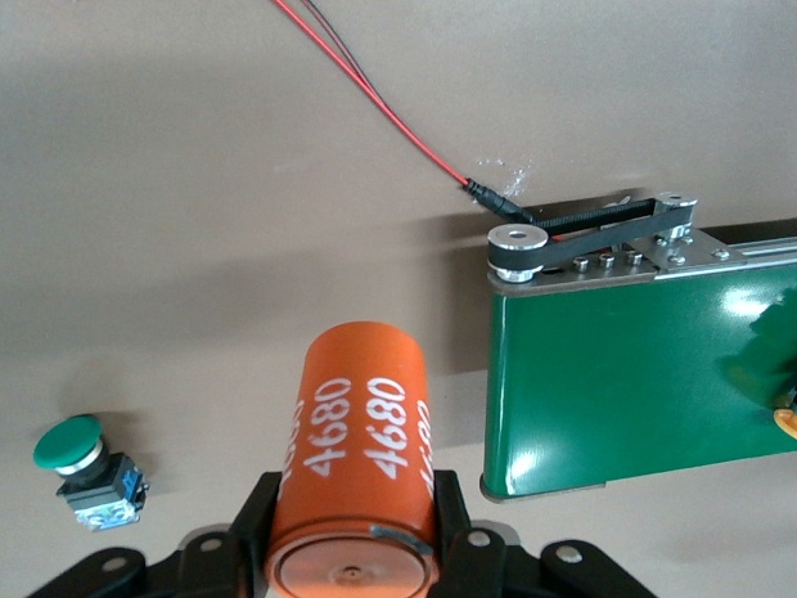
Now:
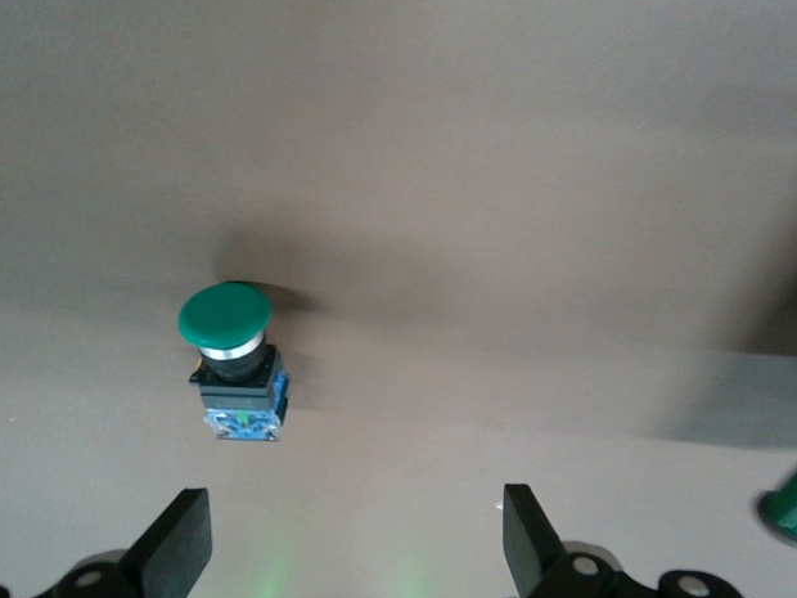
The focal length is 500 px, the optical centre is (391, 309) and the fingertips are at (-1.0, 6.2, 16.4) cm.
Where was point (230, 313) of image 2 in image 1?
[69, 439]
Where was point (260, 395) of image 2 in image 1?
[109, 491]
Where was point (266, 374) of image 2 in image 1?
[112, 475]
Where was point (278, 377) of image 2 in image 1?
[126, 474]
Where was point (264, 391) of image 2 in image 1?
[111, 487]
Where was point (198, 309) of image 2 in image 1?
[46, 443]
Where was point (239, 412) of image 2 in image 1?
[101, 507]
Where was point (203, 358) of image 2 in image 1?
[62, 475]
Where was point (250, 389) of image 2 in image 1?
[100, 488]
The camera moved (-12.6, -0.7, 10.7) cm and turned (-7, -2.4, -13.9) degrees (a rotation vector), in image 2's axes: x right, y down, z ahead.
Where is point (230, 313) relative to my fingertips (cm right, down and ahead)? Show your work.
Same point in image 1: (69, 439)
Lens distortion: small
Without the rotation = (69, 439) rotated by (7, 2.4, 13.9) degrees = (88, 299)
Shift in x = 88 - 230 = -142 px
Pixels from centre = 88 - 391 = -303 px
Depth = (focal length × move right - pixels from centre × move ahead) / shift = (500 × (-12.6) - (-303) × 10.7) / (-142) = (-6300 - (-3242.1)) / (-142) = -3057.9 / (-142) = 21.5 cm
Right of the camera = (x - centre x) × depth / focal length = (230 - 391) × 21.5 / 500 = -6.9 cm
Down from the camera = (y - centre y) × depth / focal length = (313 - 309) × 21.5 / 500 = 0.2 cm
Offset = (right, down, depth) - fingertips = (-6.9, 0.2, 21.5) - (-1.0, 6.2, 16.4) = (-5.9, -6.0, 5.1) cm
Would the fingertips close on that exact spot? no
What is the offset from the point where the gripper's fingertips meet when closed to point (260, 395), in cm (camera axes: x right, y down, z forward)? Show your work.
Same point in image 1: (109, 491)
Lens distortion: small
Without the rotation = (109, 491) rotated by (7, 2.4, 13.9) degrees = (117, 356)
Shift in x = 117 - 260 = -143 px
Pixels from centre = 117 - 391 = -274 px
Depth = (focal length × move right - pixels from centre × move ahead) / shift = (500 × (-12.6) - (-274) × 10.7) / (-143) = (-6300 - (-2931.8)) / (-143) = -3368.2 / (-143) = 23.6 cm
Right of the camera = (x - centre x) × depth / focal length = (260 - 391) × 23.6 / 500 = -6.2 cm
Down from the camera = (y - centre y) × depth / focal length = (395 - 309) × 23.6 / 500 = 4.1 cm
Offset = (right, down, depth) - fingertips = (-6.2, 4.1, 23.6) - (-1.0, 6.2, 16.4) = (-5.2, -2.1, 7.2) cm
Would the fingertips close on that exact spot? no
